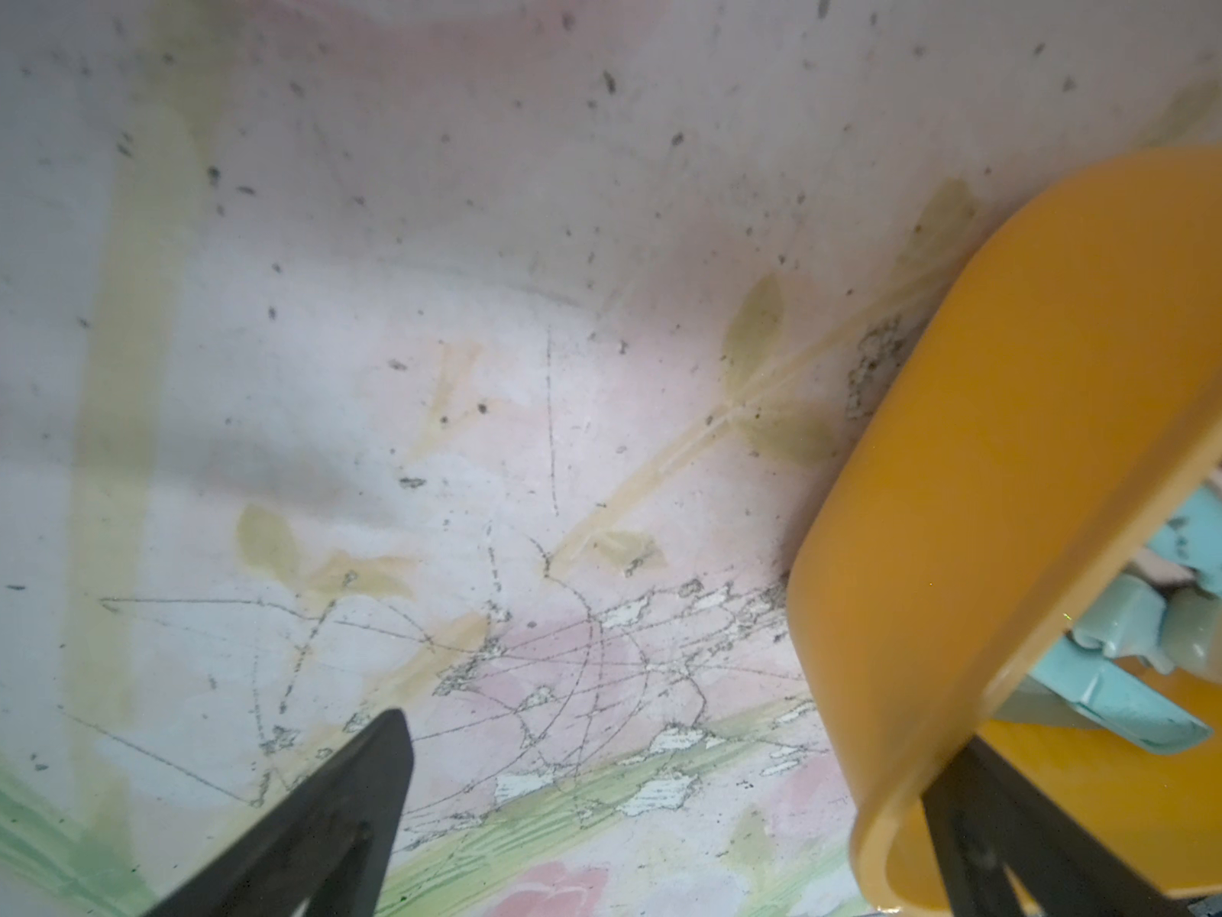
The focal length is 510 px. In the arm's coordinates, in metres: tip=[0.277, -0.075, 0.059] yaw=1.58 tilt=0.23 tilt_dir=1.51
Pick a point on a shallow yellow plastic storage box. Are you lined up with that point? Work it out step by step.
Shallow yellow plastic storage box: pixel (1128, 326)
Spot straight below the gripper: (626, 566)
Offset right in the picture ≈ 0.065 m
Offset up in the picture ≈ 0.069 m
Picture right, in the arm's axes = (cos(yaw), sin(yaw)) = (cos(1.58), sin(1.58)) = (-0.009, 1.000)
Picture up, in the arm's axes = (-sin(yaw), cos(yaw)) = (-1.000, -0.009)
Move = offset right × picture right + offset up × picture up = 0.065 × (-0.009, 1.000) + 0.069 × (-1.000, -0.009) = (-0.070, 0.064) m
Goal = tip + move = (0.277, -0.075) + (-0.070, 0.064) = (0.207, -0.011) m
Length of the move = √((-0.070)² + 0.064²) = 0.095 m
Lined up (within 0.02 m)? 0.095 ≥ 0.02, so no
